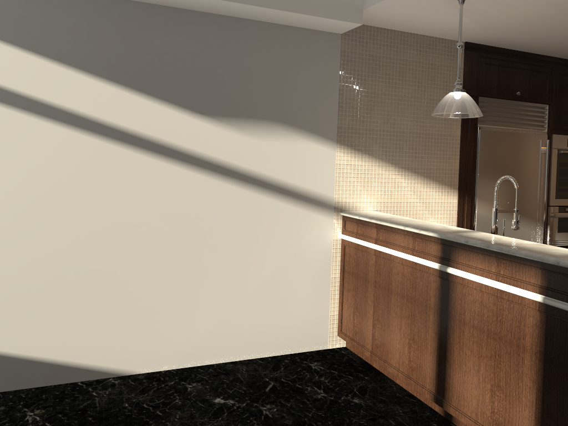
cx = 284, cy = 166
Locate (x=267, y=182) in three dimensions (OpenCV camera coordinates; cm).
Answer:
(-13, 11, 364)

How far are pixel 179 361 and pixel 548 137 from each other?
3.96 meters

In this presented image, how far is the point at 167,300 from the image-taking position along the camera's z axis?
3366 millimetres

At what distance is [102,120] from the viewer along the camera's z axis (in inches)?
125

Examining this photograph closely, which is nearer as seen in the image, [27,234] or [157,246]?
[27,234]

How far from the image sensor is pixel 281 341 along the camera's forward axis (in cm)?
372

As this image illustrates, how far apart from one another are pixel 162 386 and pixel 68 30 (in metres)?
2.33

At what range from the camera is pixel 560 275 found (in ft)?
7.10

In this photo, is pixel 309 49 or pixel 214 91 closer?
pixel 214 91

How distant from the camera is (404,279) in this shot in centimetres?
317

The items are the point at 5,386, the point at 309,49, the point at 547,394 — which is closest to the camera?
the point at 547,394

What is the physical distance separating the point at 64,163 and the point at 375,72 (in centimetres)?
243

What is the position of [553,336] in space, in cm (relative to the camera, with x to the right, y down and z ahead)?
(120, 76, 218)

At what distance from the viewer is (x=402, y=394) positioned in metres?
3.16

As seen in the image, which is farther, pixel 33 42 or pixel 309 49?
pixel 309 49

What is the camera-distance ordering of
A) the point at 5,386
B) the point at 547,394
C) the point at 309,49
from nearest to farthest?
the point at 547,394 < the point at 5,386 < the point at 309,49

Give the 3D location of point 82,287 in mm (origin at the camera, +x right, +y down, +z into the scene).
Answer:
(-1296, 777, 3148)

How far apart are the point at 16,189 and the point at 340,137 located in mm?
2282

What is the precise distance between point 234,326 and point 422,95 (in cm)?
243

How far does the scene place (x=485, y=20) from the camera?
3683mm

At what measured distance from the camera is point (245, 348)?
360cm

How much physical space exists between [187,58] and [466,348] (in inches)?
98.5

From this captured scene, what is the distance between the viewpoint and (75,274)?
3.13m
